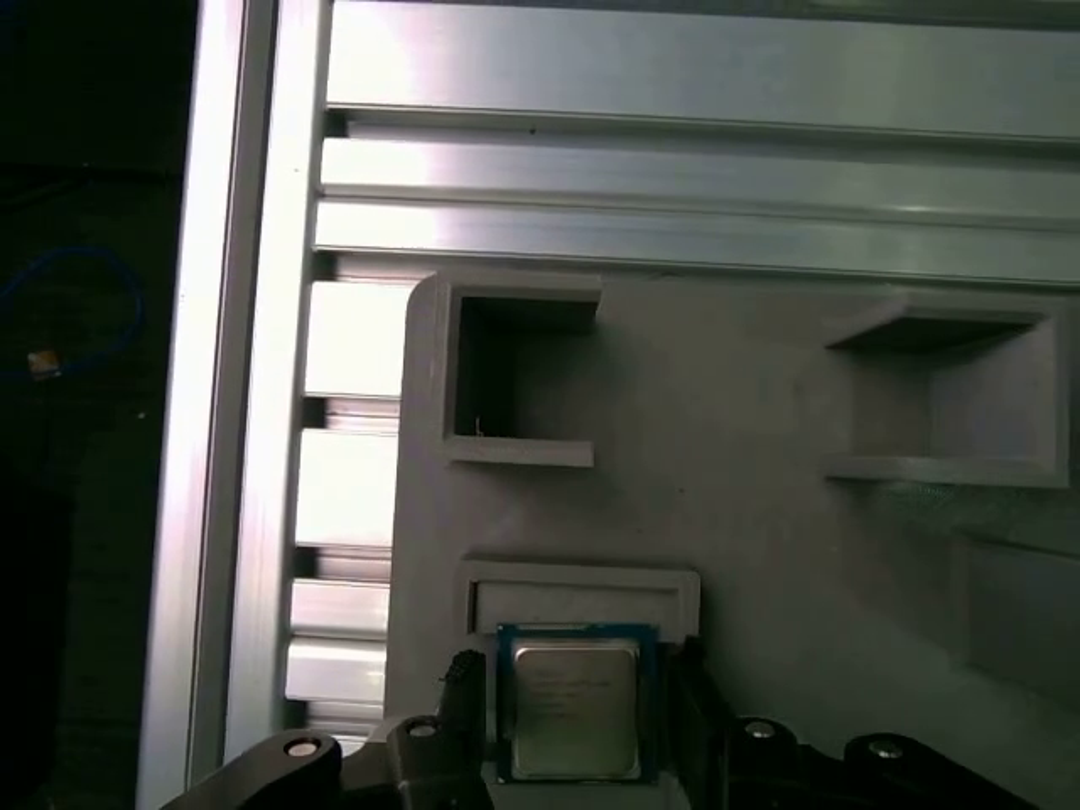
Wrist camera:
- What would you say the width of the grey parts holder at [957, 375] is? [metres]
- roughly 0.047 metres
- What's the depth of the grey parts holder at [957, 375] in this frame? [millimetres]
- roughly 160 millimetres
